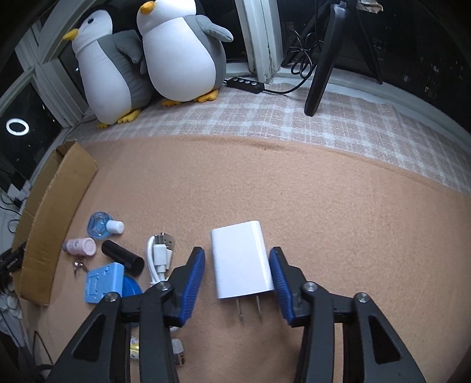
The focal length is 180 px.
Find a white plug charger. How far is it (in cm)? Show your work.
Pixel: (240, 259)
Opposite edges: (214, 277), (269, 266)
Apparent size = √((269 − 214)² + (277 − 266)²) = 56 px
Actual size ≈ 3.4 cm
Depth = focal length × actual size ÷ apparent size = 180 × 3.4 ÷ 56 = 10.9 cm
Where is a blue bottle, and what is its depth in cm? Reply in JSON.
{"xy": [101, 225], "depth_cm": 15.8}
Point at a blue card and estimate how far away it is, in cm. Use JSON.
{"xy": [103, 282], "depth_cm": 11.9}
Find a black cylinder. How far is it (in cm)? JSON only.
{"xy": [122, 258], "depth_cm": 13.2}
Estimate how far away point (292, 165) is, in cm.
16.1
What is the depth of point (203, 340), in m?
0.105
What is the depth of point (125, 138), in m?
0.253
